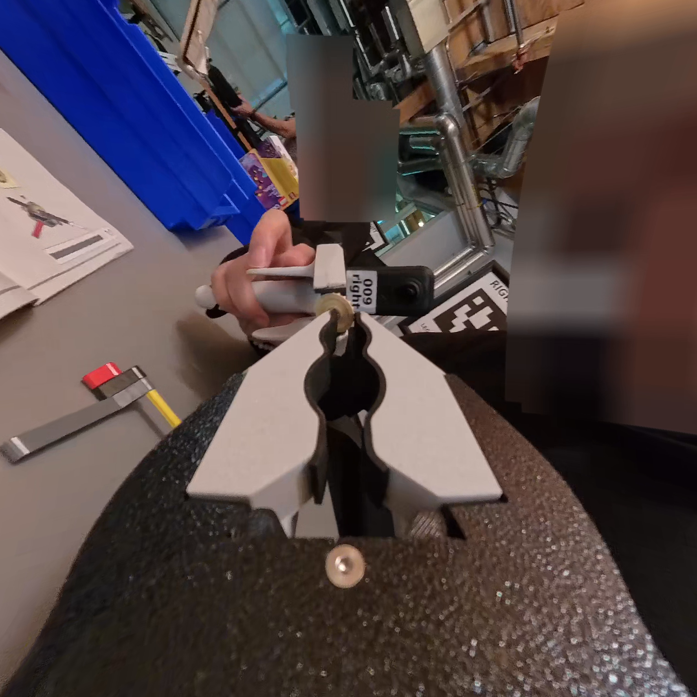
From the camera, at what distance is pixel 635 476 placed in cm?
26.8

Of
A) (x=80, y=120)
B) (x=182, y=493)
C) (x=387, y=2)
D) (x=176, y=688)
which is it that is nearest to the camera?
(x=176, y=688)

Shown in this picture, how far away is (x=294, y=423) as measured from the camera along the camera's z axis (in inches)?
3.14

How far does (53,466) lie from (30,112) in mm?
328

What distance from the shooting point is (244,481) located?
66 mm

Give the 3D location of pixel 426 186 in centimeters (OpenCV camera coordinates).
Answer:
(113.6, -236.3, 465.7)

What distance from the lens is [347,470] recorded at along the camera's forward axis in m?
0.389

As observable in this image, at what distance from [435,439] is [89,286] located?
0.243 metres

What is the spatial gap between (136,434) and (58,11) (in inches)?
15.41

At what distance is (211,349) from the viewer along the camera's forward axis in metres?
0.296

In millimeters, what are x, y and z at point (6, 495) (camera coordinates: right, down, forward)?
(-123, 53, 113)

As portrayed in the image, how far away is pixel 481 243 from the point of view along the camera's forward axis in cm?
401.8

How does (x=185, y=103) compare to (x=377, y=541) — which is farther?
(x=185, y=103)

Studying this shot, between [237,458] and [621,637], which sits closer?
[621,637]

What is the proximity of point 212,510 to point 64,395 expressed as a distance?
0.144 m

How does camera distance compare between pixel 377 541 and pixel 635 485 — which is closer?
pixel 377 541

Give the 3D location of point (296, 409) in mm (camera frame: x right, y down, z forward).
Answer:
(-14, 16, 84)

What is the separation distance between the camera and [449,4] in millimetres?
3135

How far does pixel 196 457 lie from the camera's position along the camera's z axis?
0.233 ft

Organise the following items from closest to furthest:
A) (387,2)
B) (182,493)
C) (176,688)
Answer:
(176,688) → (182,493) → (387,2)

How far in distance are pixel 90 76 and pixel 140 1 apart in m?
4.824

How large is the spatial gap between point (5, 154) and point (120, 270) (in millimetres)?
95

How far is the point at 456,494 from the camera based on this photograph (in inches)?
2.54
